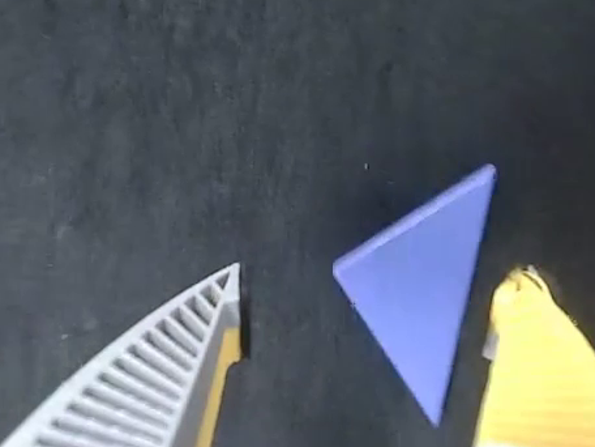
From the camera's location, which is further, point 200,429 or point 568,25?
point 568,25

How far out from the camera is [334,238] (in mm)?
152

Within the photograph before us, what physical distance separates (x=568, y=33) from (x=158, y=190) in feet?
0.351

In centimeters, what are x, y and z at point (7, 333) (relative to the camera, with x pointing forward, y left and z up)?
(16.3, 8.0, -3.0)

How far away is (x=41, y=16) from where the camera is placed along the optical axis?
5.85 inches

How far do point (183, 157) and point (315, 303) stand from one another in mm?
51

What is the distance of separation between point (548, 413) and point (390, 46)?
9.0 centimetres

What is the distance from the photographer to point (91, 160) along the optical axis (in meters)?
0.153

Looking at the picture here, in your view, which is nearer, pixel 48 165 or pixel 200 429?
pixel 200 429

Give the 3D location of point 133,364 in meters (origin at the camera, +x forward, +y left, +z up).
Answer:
(0.098, 0.027, -0.023)

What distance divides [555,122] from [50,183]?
12.8 centimetres

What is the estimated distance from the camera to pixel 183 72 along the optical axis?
14.8cm

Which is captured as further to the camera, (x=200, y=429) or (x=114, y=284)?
(x=114, y=284)

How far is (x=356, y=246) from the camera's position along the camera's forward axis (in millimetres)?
152

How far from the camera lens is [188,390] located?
0.095 meters

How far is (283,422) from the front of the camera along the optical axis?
0.531 ft

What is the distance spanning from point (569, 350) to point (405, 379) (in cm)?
5.8

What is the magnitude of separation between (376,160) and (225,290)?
5.3cm

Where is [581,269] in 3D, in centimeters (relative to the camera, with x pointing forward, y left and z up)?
(15.0, -7.0, -1.1)

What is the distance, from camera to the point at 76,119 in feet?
0.497

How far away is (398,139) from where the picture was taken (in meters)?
0.147
